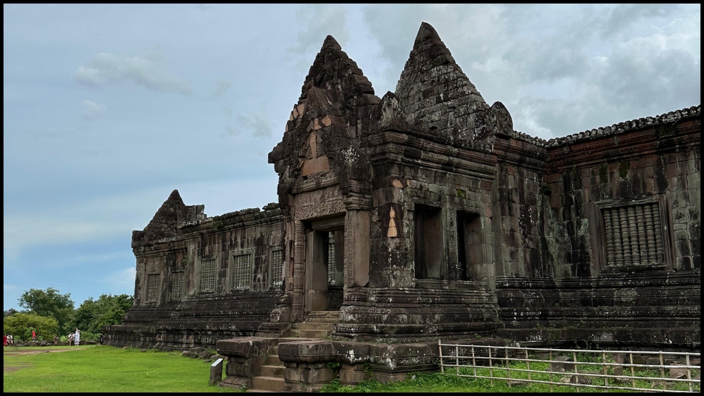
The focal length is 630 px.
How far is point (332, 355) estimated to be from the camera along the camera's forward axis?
10703 millimetres

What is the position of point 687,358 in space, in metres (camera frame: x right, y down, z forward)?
(4.36, 2.09, 8.24)

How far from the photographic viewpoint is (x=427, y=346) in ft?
35.8

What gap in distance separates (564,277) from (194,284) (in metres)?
14.5

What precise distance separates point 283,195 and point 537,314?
6.17m

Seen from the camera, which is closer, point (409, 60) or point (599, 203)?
point (599, 203)

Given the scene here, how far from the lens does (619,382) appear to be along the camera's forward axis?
1005 centimetres

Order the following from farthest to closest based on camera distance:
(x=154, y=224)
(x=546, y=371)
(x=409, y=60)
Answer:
1. (x=154, y=224)
2. (x=409, y=60)
3. (x=546, y=371)

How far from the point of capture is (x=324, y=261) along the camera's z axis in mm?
13805

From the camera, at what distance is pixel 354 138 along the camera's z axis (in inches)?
501

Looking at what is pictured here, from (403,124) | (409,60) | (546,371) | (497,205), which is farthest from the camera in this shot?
(409,60)

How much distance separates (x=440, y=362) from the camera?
433 inches

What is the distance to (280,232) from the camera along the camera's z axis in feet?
67.8

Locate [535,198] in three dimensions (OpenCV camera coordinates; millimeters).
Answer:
(4389, 14, 15141)

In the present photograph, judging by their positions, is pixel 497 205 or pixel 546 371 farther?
pixel 497 205

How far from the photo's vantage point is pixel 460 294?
12.8m

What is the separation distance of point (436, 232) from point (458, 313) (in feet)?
5.55

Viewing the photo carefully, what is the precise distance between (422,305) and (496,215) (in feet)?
11.3

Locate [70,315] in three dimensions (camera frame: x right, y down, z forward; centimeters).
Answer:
(-2763, 1150, 6219)

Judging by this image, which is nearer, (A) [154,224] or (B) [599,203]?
(B) [599,203]

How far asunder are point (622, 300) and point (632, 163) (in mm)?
3030

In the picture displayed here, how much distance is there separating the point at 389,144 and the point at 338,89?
2.26m

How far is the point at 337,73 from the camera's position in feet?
44.7
